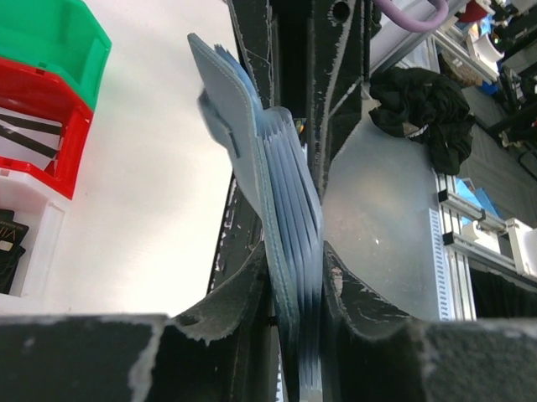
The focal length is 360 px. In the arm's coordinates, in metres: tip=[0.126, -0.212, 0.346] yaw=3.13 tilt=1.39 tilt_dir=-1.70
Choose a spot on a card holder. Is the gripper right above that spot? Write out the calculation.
Card holder: at (274, 184)
Spot straight below the gripper: (137, 338)
Gap right in the picture ≈ -0.027 m (measured parallel to the ground, though from here the point appears right of the landing spot)
Gap up in the picture ≈ 0.005 m
Picture right, in the arm's axes = (cos(yaw), sin(yaw)) = (cos(3.13), sin(3.13)) = (-1.000, 0.012)
Picture up, in the arm's axes = (-sin(yaw), cos(yaw)) = (-0.012, -1.000)
Move = gap right × picture right + gap up × picture up = -0.027 × (-1.000, 0.012) + 0.005 × (-0.012, -1.000) = (0.027, -0.005) m
New position = tip + move = (0.126, -0.212) + (0.027, -0.005) = (0.153, -0.217) m
Length of the move = √(0.027² + (-0.005)²) = 0.027 m
Lined up (within 0.02 m)? 0.027 ≥ 0.02, so no
